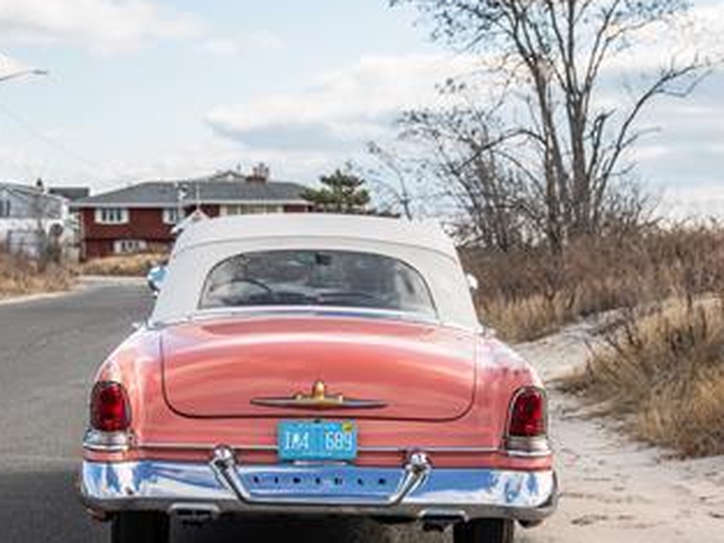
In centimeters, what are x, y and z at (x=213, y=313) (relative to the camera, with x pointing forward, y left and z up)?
(648, 67, -19)

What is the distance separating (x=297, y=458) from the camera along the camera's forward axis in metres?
5.49

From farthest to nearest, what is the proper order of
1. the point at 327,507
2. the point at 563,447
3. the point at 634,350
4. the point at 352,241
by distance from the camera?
the point at 634,350
the point at 563,447
the point at 352,241
the point at 327,507

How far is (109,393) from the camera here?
5595 millimetres

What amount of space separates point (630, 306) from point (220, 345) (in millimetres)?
10920

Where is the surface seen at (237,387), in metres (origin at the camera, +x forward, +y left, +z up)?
(5.56, 0.49, -0.45)

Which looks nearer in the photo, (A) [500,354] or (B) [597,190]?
(A) [500,354]

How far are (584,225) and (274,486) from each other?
58.5 feet

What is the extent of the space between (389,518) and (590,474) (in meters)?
3.81

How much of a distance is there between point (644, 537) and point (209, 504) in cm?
259

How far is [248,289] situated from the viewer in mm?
6845

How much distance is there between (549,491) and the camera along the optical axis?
570 cm

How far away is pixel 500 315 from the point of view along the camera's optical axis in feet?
64.9

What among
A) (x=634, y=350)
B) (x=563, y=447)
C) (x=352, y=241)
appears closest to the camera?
(x=352, y=241)

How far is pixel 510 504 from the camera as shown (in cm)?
560

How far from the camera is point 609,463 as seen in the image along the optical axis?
9.57 m

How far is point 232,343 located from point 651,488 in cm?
375

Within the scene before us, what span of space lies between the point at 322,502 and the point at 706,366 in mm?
6320

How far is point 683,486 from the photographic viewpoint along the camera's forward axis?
28.1 ft

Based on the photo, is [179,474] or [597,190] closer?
[179,474]

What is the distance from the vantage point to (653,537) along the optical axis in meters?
7.07

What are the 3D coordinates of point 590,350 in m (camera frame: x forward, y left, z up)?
(13.94, -2.23, -0.77)
